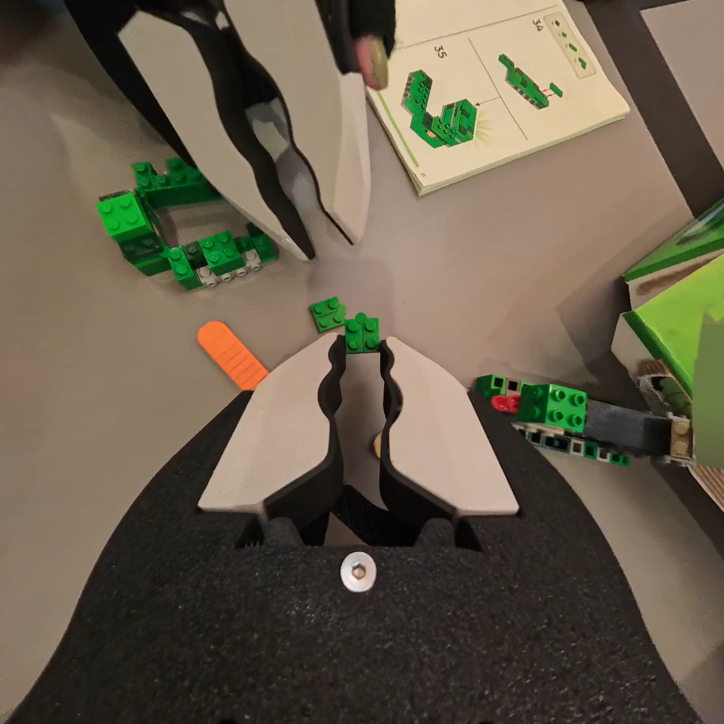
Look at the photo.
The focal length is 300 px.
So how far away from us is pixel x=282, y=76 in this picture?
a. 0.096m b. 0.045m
a
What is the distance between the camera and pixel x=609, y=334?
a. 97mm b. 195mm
b
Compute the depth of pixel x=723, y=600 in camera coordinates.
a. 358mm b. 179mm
b
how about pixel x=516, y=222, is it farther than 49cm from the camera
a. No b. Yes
a
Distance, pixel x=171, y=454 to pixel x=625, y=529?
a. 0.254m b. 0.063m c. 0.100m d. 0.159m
a
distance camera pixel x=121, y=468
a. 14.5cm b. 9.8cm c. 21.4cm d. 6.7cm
a
